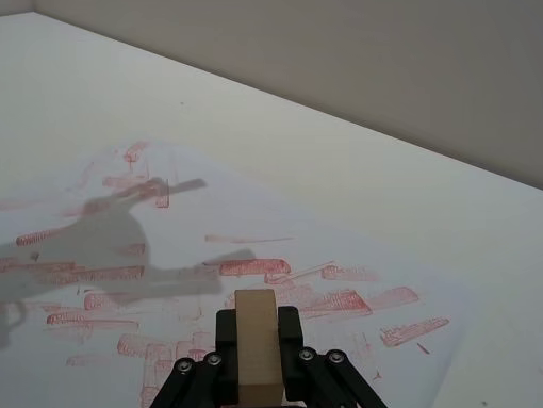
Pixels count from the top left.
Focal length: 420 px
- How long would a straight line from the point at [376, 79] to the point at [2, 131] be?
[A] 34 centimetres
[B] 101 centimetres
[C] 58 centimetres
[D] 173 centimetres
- [A]
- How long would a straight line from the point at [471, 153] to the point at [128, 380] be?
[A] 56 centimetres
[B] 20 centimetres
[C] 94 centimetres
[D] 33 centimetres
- [D]
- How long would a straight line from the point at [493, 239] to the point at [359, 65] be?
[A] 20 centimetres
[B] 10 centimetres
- [A]
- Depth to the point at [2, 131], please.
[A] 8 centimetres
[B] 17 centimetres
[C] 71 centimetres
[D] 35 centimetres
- [D]
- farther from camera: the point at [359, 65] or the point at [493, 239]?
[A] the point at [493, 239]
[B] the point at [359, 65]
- [B]
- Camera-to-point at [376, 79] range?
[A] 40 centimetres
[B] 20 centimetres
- [A]
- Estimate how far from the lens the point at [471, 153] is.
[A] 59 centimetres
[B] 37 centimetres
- [B]
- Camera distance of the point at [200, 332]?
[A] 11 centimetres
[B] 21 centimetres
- [B]
